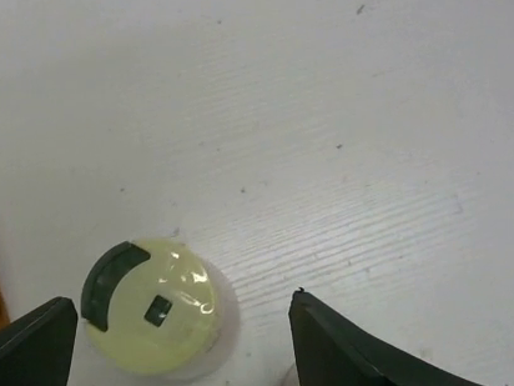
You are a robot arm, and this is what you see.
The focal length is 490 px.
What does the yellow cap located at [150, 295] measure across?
4.5 cm
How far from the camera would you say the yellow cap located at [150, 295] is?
16.5 cm
